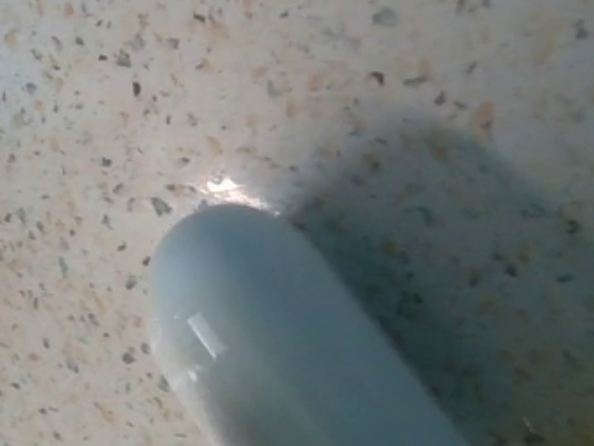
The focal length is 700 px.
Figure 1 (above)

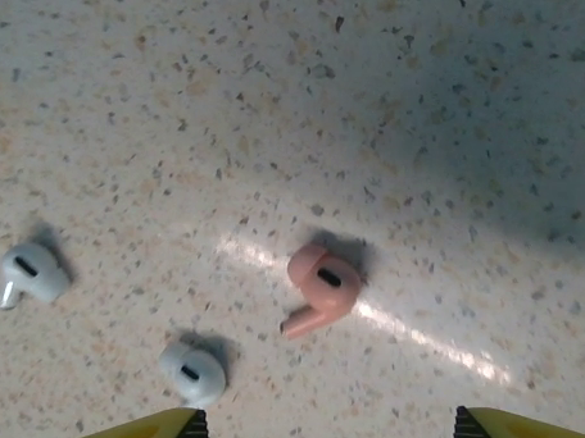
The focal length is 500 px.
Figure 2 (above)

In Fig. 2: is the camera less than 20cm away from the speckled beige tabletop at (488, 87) Yes.
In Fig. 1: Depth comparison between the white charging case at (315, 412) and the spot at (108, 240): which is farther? I'd go with the spot at (108, 240).
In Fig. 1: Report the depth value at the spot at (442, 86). Its depth is about 9.5cm.
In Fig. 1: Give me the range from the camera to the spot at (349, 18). The spot at (349, 18) sits about 10.0cm away.
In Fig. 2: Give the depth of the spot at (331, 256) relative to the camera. The spot at (331, 256) sits about 13.6cm away.
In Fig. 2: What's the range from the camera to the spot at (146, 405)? The spot at (146, 405) sits about 18.3cm away.
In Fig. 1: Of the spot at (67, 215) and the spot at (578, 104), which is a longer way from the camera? The spot at (67, 215), I'd say.
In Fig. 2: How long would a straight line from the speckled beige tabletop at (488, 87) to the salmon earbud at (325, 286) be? Around 6.3cm.
